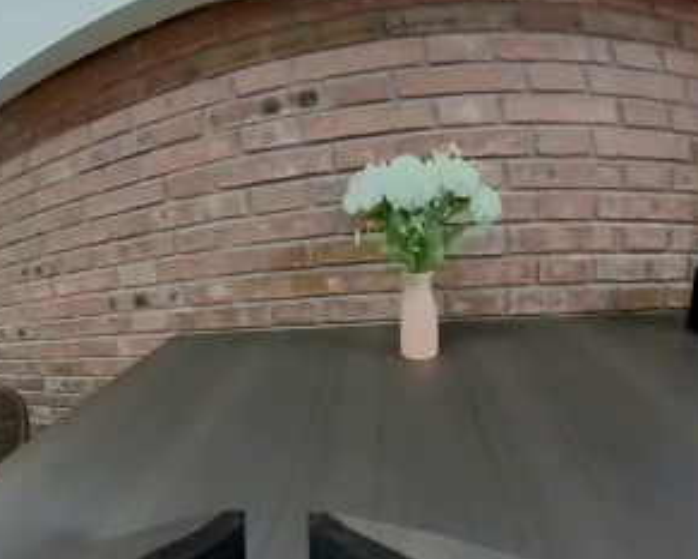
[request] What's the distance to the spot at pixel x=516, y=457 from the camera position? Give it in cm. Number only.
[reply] 31.0
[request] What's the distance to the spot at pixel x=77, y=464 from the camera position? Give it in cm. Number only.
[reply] 30.3
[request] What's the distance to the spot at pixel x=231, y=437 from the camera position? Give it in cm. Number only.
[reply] 36.2
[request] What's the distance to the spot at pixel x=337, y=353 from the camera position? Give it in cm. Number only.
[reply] 58.1
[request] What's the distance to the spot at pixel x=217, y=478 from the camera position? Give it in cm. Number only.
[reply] 29.4
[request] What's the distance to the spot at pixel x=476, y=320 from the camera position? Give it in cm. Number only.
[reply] 68.7
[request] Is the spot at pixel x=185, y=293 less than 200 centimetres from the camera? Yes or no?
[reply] Yes
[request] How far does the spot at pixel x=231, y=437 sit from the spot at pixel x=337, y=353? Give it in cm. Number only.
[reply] 25.2
